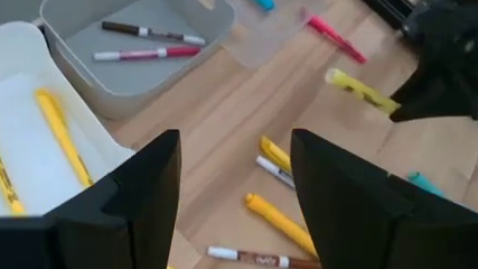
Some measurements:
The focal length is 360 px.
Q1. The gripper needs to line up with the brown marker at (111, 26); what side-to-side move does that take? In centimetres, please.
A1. 13.0 to the left

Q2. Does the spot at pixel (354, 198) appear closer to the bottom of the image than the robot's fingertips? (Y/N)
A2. Y

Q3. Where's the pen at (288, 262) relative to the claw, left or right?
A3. right

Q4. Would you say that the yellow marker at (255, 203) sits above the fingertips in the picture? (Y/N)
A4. N

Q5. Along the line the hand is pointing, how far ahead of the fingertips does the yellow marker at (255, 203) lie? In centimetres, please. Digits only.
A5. 24.0

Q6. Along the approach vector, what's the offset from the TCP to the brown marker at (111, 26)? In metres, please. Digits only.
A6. 0.358

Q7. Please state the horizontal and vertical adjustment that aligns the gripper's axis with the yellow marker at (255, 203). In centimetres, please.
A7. 4.5 to the right, 20.7 down

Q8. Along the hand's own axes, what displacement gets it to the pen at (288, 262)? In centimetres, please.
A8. 7.8 to the right, 25.6 down, 20.3 forward

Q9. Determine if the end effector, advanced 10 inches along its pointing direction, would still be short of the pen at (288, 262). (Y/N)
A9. N

